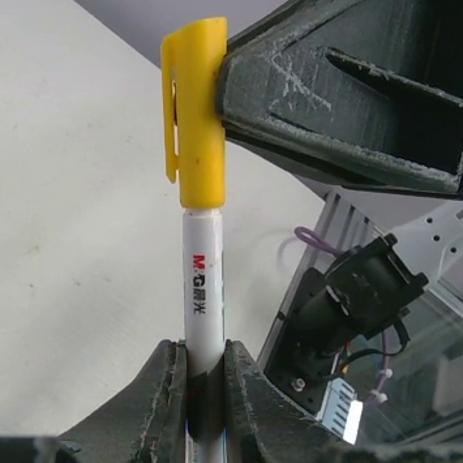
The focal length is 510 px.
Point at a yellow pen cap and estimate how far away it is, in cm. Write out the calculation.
Pixel: (193, 51)
Edge pixels: (193, 22), (193, 208)
Apparent size = 208 - 22 = 186 px
Real size ≈ 4.0 cm
Depth = focal length · real size / apparent size = 510 · 4.0 / 186 = 11.0 cm
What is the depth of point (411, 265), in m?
0.471
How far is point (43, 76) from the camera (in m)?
0.600
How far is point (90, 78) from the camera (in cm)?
64.2
